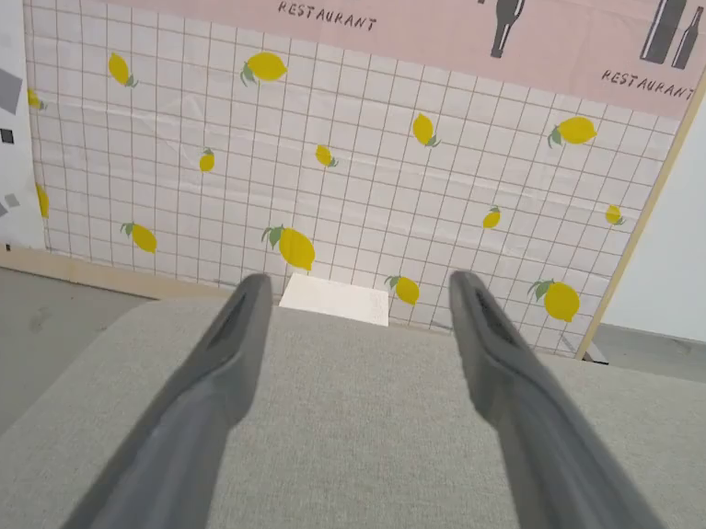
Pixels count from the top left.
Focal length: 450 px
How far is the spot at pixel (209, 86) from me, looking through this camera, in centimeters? 85.8
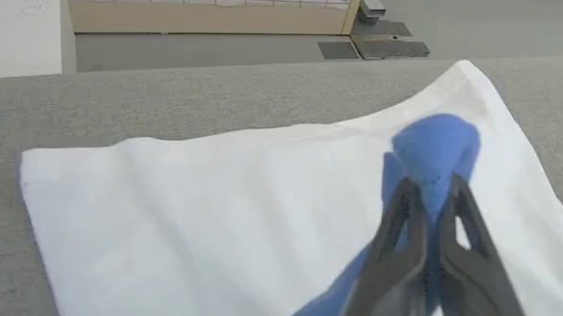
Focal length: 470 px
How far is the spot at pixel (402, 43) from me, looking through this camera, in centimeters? 100.2
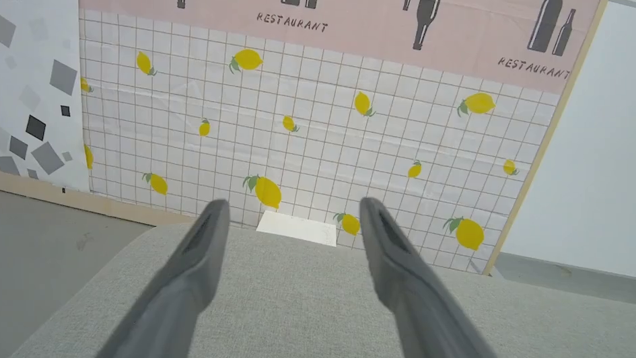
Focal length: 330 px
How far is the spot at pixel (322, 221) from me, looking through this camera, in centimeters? 101.0
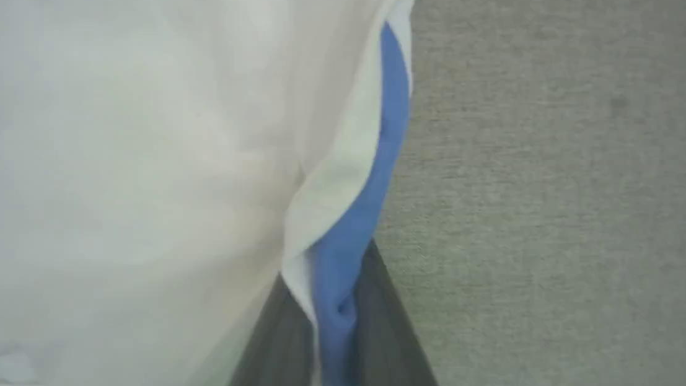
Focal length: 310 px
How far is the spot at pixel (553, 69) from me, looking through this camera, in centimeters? 10.8
